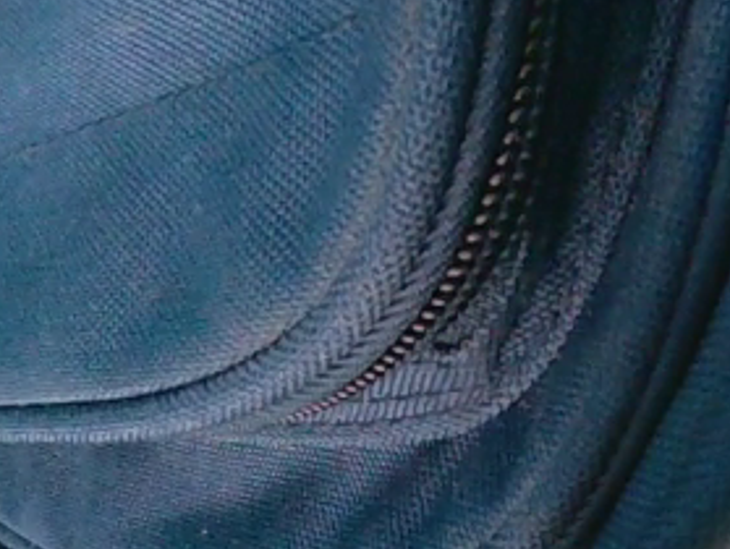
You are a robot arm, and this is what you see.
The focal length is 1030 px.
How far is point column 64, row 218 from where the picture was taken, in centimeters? 13.7
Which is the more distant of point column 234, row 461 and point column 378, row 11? point column 234, row 461
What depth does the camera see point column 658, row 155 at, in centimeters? 9.7
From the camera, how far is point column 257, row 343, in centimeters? 11.6
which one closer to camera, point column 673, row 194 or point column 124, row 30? point column 673, row 194
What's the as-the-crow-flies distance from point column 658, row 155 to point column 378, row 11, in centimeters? 2.9
